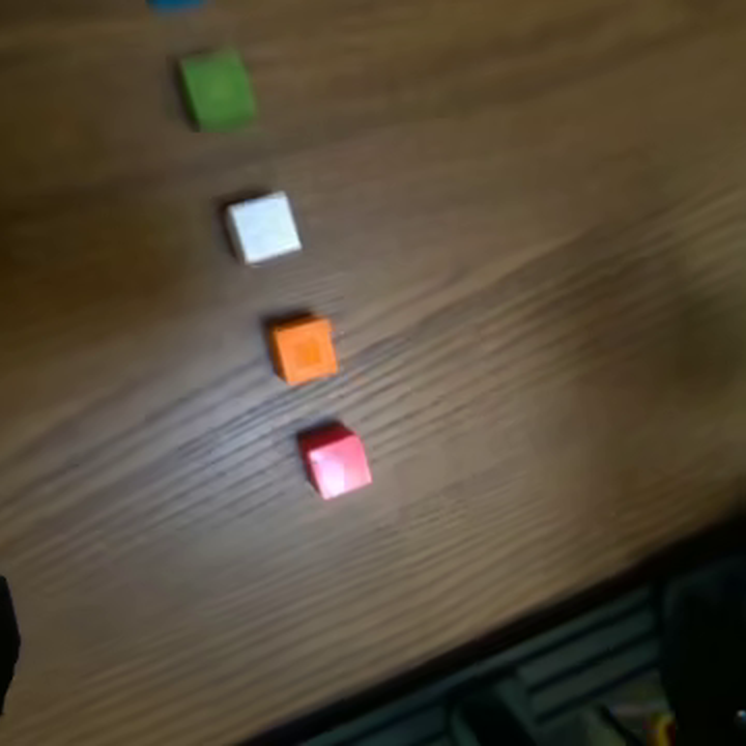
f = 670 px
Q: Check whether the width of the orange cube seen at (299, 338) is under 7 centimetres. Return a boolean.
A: True
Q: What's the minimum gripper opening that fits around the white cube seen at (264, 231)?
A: About 2.9 centimetres
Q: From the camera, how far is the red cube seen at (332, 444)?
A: About 32.2 centimetres
